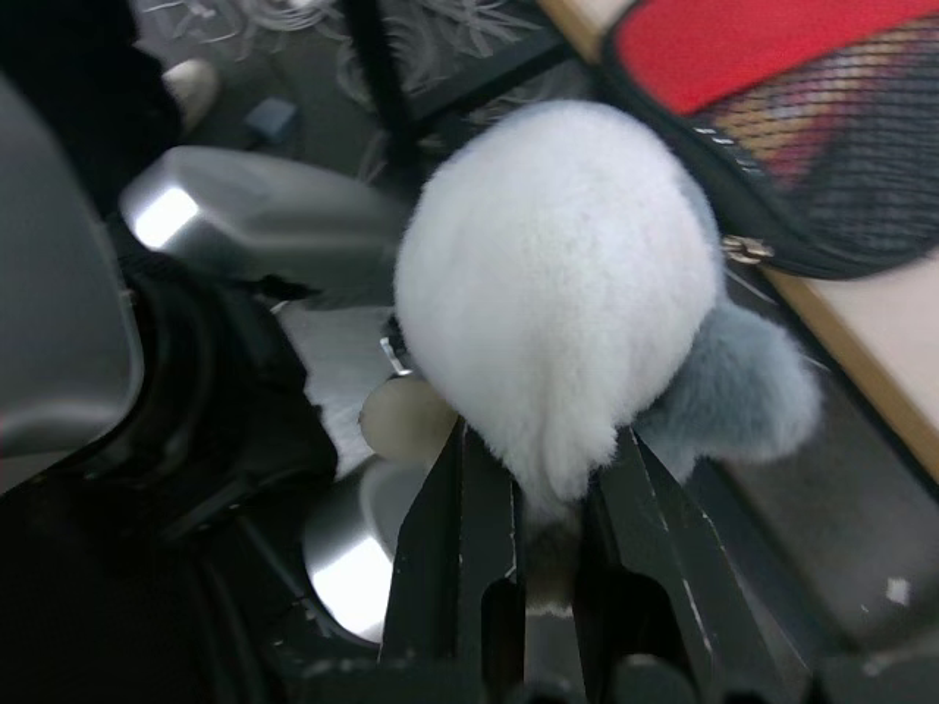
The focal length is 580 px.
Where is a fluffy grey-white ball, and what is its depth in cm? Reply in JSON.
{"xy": [552, 279], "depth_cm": 6.5}
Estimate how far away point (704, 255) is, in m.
0.078
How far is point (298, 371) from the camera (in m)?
0.289
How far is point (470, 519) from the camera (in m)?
0.064
